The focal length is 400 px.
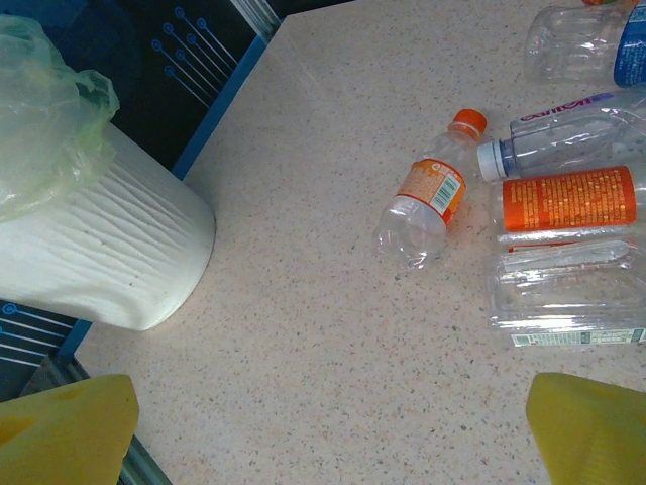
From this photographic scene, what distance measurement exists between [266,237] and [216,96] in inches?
16.42

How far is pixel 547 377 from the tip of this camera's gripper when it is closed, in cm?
4.9

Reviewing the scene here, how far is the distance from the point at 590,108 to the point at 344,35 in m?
0.42

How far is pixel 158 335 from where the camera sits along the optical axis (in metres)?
0.52

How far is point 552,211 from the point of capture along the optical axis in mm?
261

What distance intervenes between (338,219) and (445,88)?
192 mm

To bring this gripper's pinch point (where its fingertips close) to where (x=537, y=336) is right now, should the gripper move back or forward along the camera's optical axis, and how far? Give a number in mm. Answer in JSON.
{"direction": "forward", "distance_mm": 159}

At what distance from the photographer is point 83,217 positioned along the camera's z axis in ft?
1.27

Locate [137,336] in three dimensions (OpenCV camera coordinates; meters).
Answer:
(-0.256, 0.124, 0.539)

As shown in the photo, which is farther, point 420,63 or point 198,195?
point 198,195

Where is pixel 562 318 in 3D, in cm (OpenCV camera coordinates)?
(14.4, 4.4, 23.7)

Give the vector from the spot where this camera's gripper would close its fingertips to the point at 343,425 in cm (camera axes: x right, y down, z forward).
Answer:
(1.5, 11.6, 23.8)

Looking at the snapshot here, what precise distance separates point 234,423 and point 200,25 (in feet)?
2.22

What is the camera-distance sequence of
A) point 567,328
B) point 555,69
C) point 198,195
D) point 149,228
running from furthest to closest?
point 198,195 → point 149,228 → point 555,69 → point 567,328

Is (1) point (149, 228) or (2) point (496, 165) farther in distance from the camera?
(1) point (149, 228)

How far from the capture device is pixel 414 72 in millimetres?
484

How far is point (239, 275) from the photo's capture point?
19.11 inches

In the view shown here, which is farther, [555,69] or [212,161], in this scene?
[212,161]

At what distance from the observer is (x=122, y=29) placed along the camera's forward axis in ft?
2.05

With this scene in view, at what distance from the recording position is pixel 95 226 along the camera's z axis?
1.313ft

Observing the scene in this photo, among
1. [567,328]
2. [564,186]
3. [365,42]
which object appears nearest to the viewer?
[567,328]

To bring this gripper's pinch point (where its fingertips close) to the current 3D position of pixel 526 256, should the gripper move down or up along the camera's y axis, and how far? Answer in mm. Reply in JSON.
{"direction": "up", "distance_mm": 28}

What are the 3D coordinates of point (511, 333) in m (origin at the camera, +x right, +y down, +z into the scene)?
(0.122, 0.057, 0.256)

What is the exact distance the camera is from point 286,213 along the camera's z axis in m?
0.49

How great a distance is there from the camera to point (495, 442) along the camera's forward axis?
10.62 inches

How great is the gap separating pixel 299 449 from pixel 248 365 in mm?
105

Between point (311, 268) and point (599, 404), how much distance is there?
0.36m
